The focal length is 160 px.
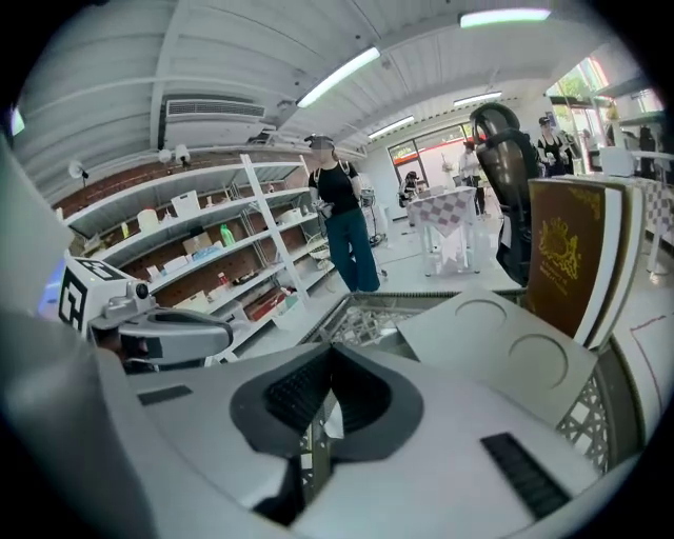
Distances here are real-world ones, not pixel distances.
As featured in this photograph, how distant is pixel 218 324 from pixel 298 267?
2.663 metres

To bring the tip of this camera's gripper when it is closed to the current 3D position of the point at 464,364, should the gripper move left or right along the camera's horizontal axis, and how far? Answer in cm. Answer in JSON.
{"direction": "right", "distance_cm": 15.7}

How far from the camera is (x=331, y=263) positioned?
2.546 metres

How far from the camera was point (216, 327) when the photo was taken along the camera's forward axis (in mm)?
118

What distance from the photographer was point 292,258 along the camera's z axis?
1.999 metres

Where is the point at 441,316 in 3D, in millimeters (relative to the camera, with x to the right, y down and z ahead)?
(168, 81, 220)

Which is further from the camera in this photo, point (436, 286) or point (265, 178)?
point (265, 178)

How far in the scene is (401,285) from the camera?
5.265 ft

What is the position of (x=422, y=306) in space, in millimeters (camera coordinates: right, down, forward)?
(199, 95, 333)

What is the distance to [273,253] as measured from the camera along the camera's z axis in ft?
7.721

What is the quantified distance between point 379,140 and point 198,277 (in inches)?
227.28

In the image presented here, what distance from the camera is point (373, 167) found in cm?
468.9

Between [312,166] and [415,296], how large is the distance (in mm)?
3737

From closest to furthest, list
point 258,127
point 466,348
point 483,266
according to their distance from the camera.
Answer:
point 466,348, point 483,266, point 258,127

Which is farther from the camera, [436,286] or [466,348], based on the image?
[436,286]

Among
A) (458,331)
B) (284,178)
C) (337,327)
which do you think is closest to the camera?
(458,331)

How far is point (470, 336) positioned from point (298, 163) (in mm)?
2686

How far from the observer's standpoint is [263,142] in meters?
2.160

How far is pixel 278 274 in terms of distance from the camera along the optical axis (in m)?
2.366

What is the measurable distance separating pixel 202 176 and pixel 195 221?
0.481 m

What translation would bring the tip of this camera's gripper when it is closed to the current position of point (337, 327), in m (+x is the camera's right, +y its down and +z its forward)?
(0.010, 0.103, 0.274)

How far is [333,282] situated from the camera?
2.344m

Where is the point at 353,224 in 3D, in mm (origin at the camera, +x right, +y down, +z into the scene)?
(142, -344, 1309)

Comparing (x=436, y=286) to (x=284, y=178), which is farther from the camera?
(x=284, y=178)

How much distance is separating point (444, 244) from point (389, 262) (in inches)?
35.02

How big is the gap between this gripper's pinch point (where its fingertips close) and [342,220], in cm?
127.7

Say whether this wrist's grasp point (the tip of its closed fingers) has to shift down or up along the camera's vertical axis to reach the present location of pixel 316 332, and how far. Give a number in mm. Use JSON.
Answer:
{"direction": "down", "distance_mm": 117}
